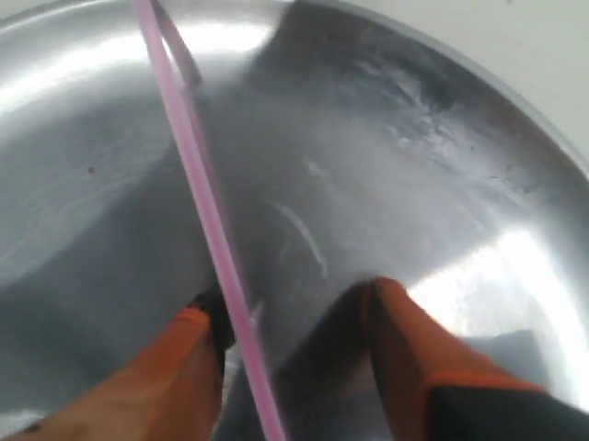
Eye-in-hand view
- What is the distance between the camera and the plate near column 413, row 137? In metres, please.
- Around 0.130 metres.
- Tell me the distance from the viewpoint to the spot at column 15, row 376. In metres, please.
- 0.121 metres, roughly.
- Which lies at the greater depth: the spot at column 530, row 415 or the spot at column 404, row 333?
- That would be the spot at column 404, row 333.
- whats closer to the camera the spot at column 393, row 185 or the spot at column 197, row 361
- The nearer one is the spot at column 197, row 361.
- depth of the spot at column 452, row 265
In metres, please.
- I'd estimate 0.125 metres.
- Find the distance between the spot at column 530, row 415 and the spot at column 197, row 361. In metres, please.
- approx 0.056 metres
